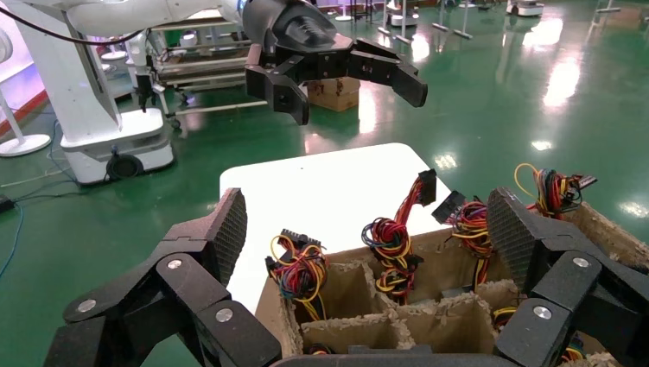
**Question:** Give the depth of the spot at pixel x=300, y=261 relative to the camera. I need it in cm.
**Answer:** 35.1 centimetres

**Question:** I wonder if the spot at pixel x=340, y=329 is further away from the camera than the spot at pixel x=452, y=236. Write 1 for yes and 0 for no.
**Answer:** 0

**Question:** The spot at pixel x=630, y=338 is less than 14 centimetres from camera, true? Write 1 for yes and 0 for no.
**Answer:** 1

**Question:** How far is the spot at pixel x=448, y=250 from where the picture was taken (cm)?
**Answer:** 44.8 centimetres

